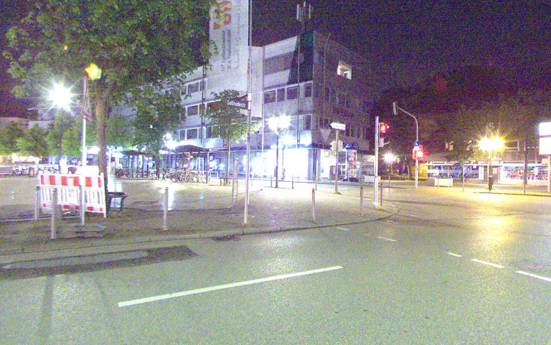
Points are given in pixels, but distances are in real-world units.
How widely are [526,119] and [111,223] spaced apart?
4681cm

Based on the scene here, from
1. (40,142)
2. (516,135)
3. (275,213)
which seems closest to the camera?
(275,213)

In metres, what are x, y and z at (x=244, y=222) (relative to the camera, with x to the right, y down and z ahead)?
(-0.76, 1.17, 8.45)

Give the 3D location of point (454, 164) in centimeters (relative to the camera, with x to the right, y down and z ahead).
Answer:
(2761, -111, 5275)

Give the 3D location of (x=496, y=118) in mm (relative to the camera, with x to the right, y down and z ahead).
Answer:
(27372, -6442, 42294)

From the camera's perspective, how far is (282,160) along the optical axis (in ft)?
148

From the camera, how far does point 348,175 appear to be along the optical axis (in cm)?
3761

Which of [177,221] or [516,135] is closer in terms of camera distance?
[177,221]

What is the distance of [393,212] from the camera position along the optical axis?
1159 cm

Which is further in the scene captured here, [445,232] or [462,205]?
[462,205]

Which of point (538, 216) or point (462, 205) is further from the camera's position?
point (462, 205)

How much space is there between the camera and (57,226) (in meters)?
6.44

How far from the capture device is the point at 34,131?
60.9 metres

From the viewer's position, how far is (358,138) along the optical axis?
150 feet

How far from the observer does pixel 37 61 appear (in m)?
8.32

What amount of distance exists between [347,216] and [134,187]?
12212mm

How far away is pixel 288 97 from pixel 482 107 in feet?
77.7

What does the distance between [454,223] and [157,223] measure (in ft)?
25.7

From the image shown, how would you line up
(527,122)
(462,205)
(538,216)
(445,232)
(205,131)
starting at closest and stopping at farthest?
(445,232)
(538,216)
(462,205)
(527,122)
(205,131)

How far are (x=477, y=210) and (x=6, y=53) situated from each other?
50.2 feet

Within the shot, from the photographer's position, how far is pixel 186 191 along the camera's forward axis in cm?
1640

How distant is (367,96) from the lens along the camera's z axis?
156 feet

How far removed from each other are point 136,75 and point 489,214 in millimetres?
11977
